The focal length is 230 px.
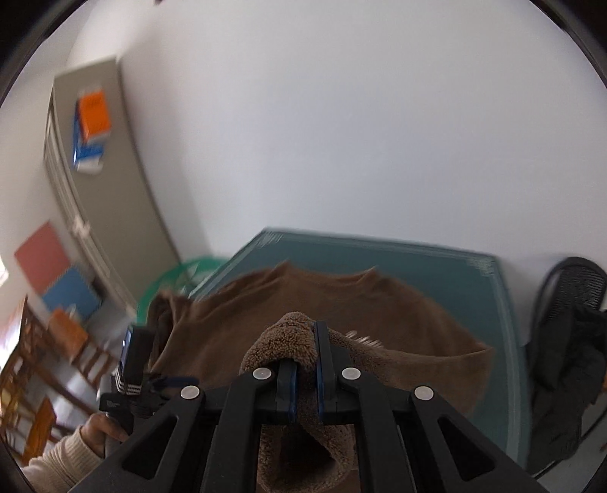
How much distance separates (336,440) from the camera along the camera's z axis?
0.304ft

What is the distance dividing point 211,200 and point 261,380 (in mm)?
855

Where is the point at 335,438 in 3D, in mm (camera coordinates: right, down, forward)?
(16, 91, 93)

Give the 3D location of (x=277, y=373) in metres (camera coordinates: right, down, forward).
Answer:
(-0.010, 0.045, 0.085)

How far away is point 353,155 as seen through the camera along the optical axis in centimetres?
51.8

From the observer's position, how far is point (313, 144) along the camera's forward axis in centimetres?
54.3

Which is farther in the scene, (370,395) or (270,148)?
(270,148)

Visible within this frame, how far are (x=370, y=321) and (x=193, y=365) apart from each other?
0.312 m

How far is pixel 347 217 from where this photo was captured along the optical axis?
2.084 ft

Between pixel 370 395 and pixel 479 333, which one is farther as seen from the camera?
pixel 479 333

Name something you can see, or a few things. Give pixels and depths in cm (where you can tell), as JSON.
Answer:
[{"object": "table", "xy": [436, 265], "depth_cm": 50.3}, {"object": "green basket", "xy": [175, 276], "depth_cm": 93.7}, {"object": "black mesh chair", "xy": [569, 303]}, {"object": "grey cabinet", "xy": [87, 178]}, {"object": "sweatshirt", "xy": [303, 303], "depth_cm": 44.3}]

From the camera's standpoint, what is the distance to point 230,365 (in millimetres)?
337

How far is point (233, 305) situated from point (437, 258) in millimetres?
488

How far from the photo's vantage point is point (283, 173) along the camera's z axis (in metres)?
0.636

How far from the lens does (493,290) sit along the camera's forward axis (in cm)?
39.7

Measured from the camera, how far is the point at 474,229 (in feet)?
1.558

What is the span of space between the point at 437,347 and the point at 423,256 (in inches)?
11.35

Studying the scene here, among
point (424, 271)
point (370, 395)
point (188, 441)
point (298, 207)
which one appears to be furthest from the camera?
point (298, 207)
